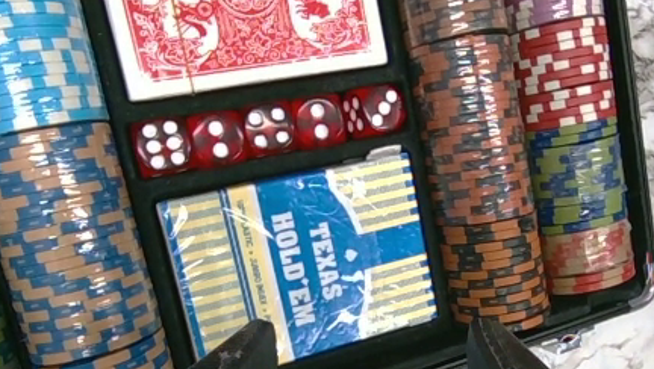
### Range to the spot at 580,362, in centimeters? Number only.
30.0

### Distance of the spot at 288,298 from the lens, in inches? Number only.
9.2

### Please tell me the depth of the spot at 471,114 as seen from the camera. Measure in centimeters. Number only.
23.2

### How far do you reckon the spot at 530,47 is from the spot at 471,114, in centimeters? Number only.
4.1

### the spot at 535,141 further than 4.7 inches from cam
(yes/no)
Yes.

